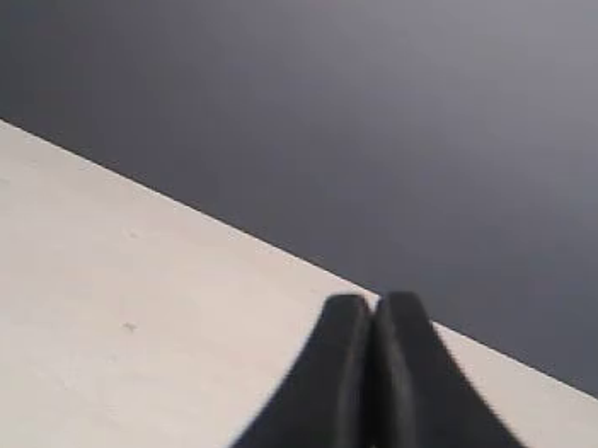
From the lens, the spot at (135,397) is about 41.0 cm away.
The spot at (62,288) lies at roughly 45.1 cm from the camera.
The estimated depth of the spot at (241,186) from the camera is 77.2 cm.
